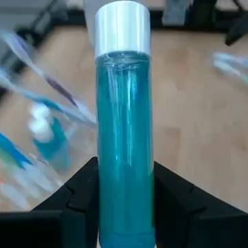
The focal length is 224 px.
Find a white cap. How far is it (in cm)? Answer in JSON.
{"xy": [123, 29], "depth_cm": 7.9}
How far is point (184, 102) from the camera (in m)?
0.388
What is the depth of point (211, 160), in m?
0.317
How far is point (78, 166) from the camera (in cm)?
33.5
